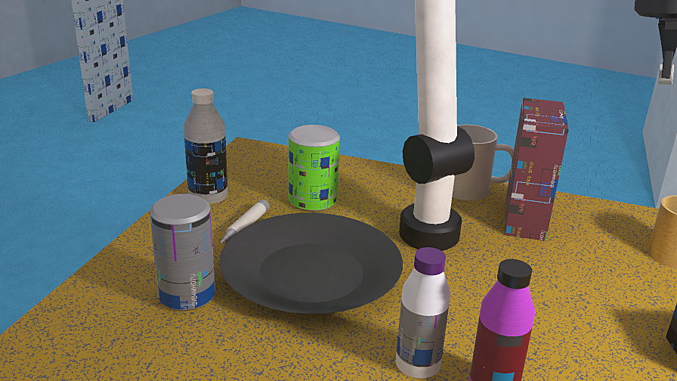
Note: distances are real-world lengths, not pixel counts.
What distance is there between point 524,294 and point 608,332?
218mm

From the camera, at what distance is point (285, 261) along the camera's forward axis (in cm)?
89.3

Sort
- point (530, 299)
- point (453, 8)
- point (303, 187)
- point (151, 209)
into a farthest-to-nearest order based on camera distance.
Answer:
point (303, 187) > point (453, 8) > point (151, 209) > point (530, 299)

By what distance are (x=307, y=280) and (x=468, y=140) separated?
0.274 m

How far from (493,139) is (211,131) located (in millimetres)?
426

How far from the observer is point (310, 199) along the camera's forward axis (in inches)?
39.60

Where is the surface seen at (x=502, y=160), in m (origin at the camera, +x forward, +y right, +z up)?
(2.732, 0.643, 0.117)

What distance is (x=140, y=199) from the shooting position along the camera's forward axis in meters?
2.341

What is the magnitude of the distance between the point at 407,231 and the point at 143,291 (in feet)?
1.142

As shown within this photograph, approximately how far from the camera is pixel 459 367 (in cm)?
73.3

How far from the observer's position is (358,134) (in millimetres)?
2908

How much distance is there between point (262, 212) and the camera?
991 millimetres

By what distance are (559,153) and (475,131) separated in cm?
20.2

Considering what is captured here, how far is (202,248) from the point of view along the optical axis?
2.531 feet

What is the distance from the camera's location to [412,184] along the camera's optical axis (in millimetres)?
1109

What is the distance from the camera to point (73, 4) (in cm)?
269.9

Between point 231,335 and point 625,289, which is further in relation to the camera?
point 625,289

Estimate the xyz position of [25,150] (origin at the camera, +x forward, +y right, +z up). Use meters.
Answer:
(2.656, -1.197, 0.154)

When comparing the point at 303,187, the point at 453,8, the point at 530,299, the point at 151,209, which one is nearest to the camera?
the point at 530,299

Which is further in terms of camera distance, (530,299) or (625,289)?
(625,289)

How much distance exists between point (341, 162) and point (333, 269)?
326mm

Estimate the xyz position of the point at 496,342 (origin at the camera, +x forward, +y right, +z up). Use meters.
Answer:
(0.653, 0.148, -0.143)
